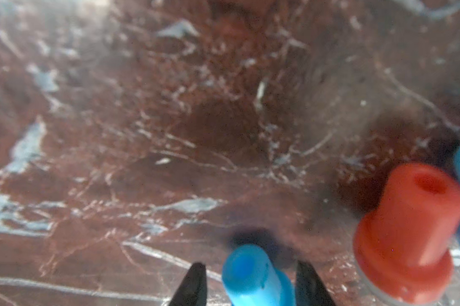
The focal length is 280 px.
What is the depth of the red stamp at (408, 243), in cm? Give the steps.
Real size ≈ 3.6 cm
Edge pixels: (382, 293), (446, 173)
Apparent size = √((446 - 382)² + (293 - 173)²) = 136 px
Depth = focal length · real size / apparent size = 280 · 3.6 / 136 = 7.4 cm
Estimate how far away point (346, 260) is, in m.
0.124
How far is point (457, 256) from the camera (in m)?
0.132
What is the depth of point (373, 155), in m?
0.077
